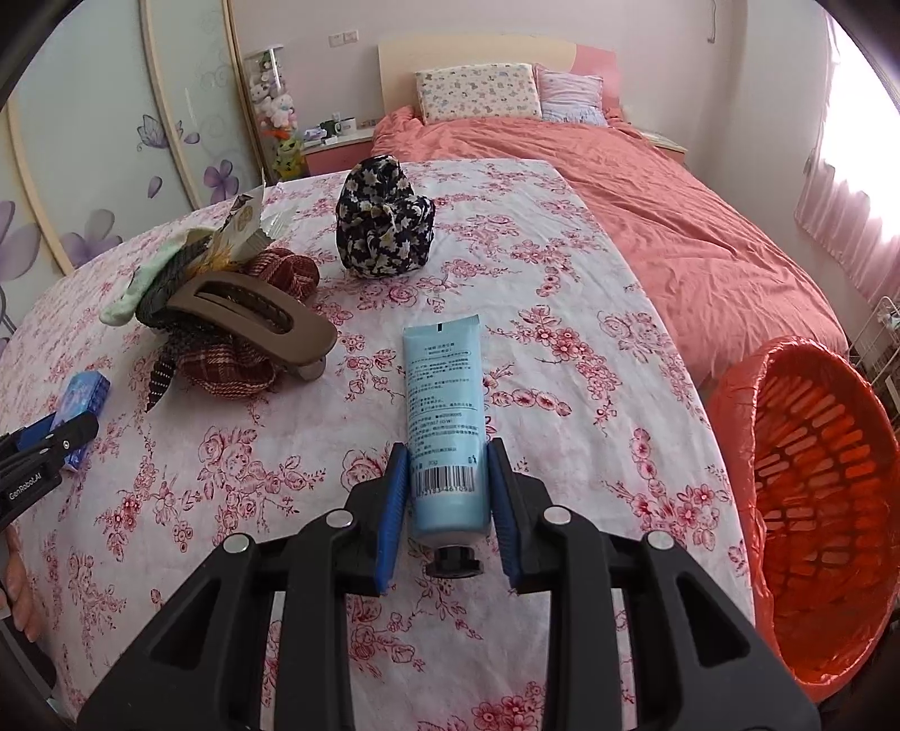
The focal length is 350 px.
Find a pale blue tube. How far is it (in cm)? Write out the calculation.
Location: (445, 394)
Edge pixels: (408, 434), (485, 430)
Apparent span = sqrt((485 - 408)^2 + (434 - 430)^2) = 77 px
Physical span: about 2.7 cm
Distance = focal length * physical span / apparent span = 350 * 2.7 / 77 = 12.3 cm
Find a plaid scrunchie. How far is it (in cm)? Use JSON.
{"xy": [225, 366], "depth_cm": 13.6}
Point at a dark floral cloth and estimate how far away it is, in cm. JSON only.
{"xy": [383, 231], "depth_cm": 17.1}
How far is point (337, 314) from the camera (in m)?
0.186
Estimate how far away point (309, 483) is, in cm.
12.5
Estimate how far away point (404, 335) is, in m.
0.158
